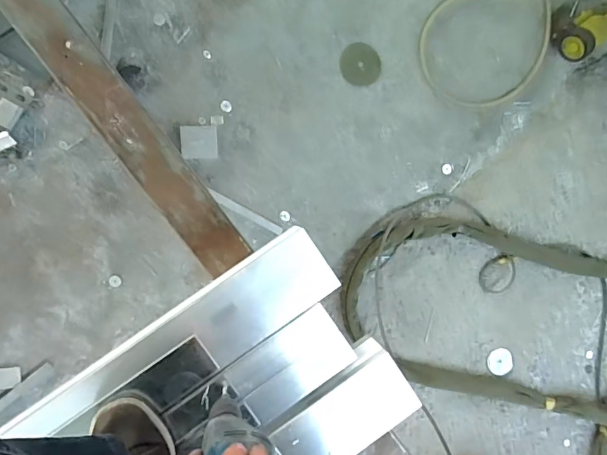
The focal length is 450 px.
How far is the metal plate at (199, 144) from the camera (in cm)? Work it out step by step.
Opposite edges: (180, 142), (217, 142)
Physical size ≈ 9.4 cm
Size in pixels = 217 − 180 = 37 px
Distance from the camera = focal length × physical size / size in pixels = 450 × 9.4 / 37 = 114.3 cm
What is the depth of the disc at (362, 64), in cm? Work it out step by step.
Opposite edges: (360, 42), (360, 86)
Physical size ≈ 11.8 cm
Size in pixels = 86 − 42 = 44 px
Distance from the camera = focal length × physical size / size in pixels = 450 × 11.8 / 44 = 120.7 cm
